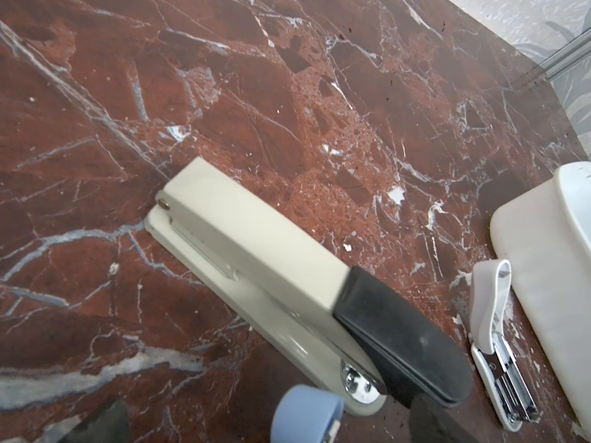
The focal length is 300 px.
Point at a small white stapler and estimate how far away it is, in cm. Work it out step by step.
Position in the image: (496, 336)
Edges: (481, 262), (514, 432)
Span in pixels = √((514 - 481)² + (432 - 262)²) = 173 px
Actual span ≈ 11.3 cm
Depth = focal length × actual span / span in pixels = 300 × 11.3 / 173 = 19.6 cm
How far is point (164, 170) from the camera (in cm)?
15.9
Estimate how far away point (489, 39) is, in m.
0.515
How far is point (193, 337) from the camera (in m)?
0.138
